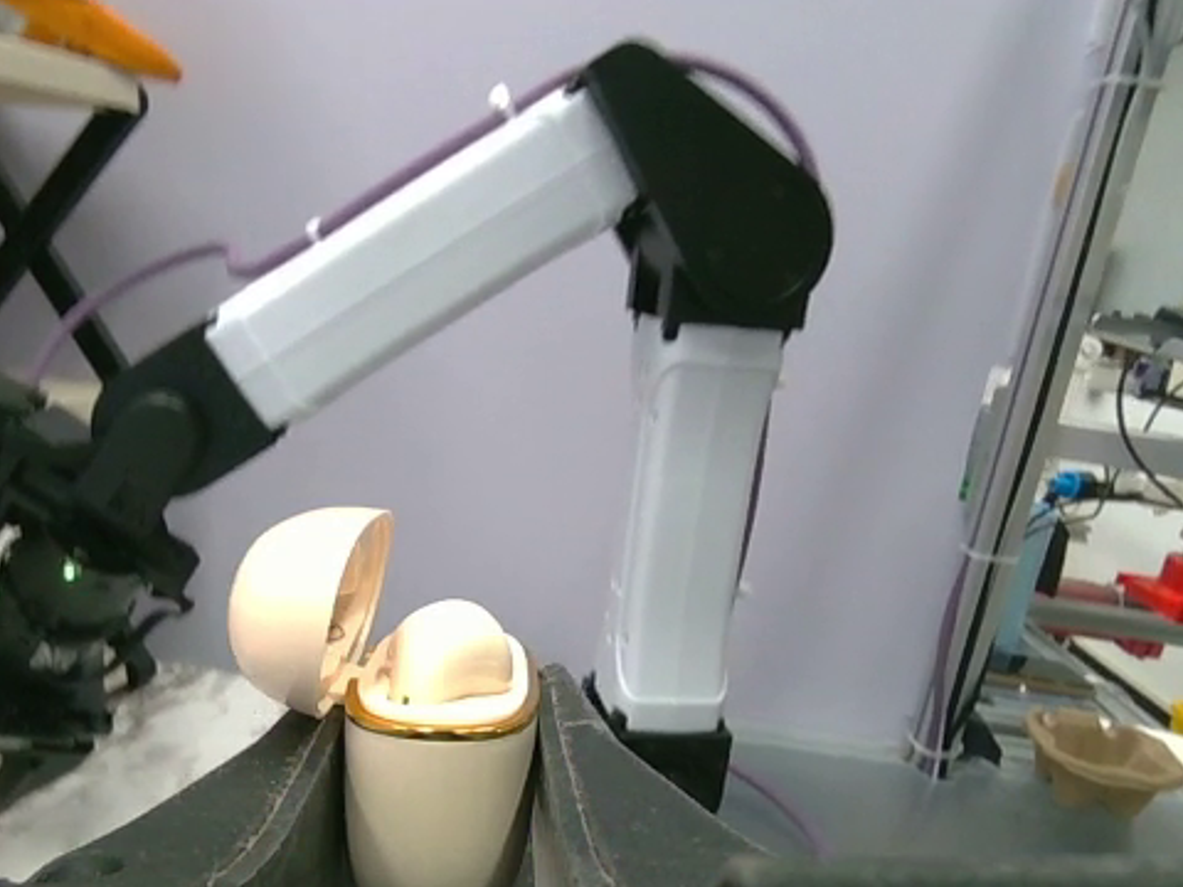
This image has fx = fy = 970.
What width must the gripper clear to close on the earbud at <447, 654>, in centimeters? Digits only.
1.5
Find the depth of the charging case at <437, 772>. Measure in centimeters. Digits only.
10.1
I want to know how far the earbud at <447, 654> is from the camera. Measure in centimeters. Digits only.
11.5
